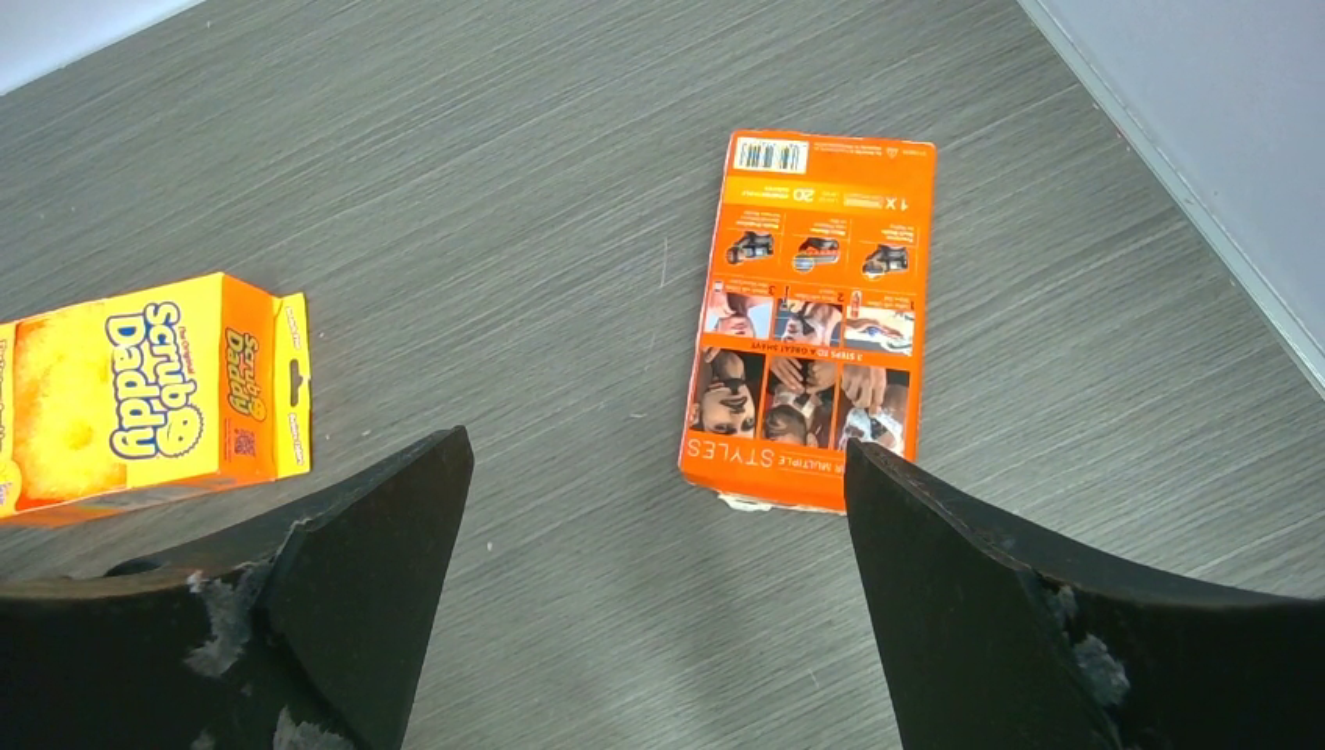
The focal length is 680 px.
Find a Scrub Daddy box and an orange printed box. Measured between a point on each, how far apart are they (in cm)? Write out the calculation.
Scrub Daddy box: pixel (153, 378), depth ≈ 32.7 cm
Orange printed box: pixel (811, 319), depth ≈ 31.1 cm
Gap in the image plane ≈ 31.9 cm
Depth gap = 32.7 − 31.1 = 1.6 cm
Straight-line distance = √(gap in the image plane² + depth gap²) = √(31.9² + 1.6²) = 31.9 cm
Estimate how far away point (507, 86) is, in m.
0.395
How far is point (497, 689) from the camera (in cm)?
31.0
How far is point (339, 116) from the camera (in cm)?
40.6
